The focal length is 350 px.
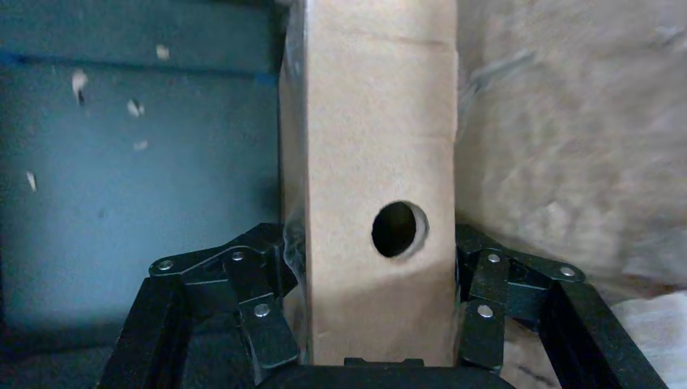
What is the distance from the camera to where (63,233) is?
196mm

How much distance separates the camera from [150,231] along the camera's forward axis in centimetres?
20.8

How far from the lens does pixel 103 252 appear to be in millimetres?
203

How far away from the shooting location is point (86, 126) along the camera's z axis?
19.4 centimetres

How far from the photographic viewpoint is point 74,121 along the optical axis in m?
0.192

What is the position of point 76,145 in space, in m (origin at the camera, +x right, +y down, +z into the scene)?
(-0.149, -0.029, 0.194)

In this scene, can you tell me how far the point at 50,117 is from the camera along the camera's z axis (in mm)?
189

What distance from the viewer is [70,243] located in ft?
0.649

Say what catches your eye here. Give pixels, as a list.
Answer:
- box (369,121)

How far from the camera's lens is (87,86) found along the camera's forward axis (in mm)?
192

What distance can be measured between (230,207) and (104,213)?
0.227ft

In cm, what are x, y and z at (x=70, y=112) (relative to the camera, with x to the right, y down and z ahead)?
(-15.1, -4.7, 19.1)
